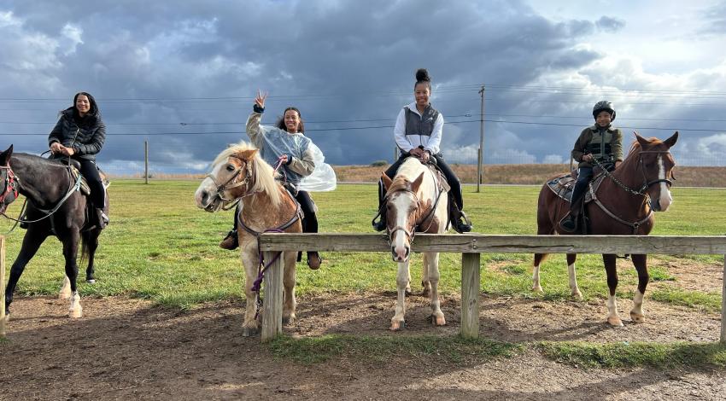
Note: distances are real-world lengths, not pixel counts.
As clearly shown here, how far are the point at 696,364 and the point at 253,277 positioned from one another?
14.4 feet

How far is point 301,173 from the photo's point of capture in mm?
5324

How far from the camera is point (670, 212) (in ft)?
67.5

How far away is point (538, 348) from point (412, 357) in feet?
4.28

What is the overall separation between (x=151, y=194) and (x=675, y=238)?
2943 cm

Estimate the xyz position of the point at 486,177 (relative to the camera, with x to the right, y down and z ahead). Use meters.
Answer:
(16.53, -3.15, 60.38)

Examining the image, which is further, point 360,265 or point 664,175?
point 360,265

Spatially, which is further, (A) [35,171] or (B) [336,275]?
(B) [336,275]

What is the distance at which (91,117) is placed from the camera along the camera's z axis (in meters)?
6.11

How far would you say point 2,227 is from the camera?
45.6 feet

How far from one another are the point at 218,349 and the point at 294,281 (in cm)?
115

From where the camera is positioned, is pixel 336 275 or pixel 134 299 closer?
pixel 134 299

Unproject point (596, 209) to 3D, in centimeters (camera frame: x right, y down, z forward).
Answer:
(305, 12, 588)

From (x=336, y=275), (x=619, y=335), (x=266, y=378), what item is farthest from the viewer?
(x=336, y=275)

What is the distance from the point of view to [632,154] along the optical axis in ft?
18.1

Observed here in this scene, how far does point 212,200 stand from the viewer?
4.25 metres

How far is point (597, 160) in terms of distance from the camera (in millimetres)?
6289

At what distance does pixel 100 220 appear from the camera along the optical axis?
6379mm

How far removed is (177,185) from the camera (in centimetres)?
3969

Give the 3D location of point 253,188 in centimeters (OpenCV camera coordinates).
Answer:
(-112, -12, 462)

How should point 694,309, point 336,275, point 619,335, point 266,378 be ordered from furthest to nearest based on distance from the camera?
point 336,275 → point 694,309 → point 619,335 → point 266,378

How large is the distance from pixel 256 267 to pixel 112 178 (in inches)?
2030

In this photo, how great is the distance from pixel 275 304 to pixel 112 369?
153cm
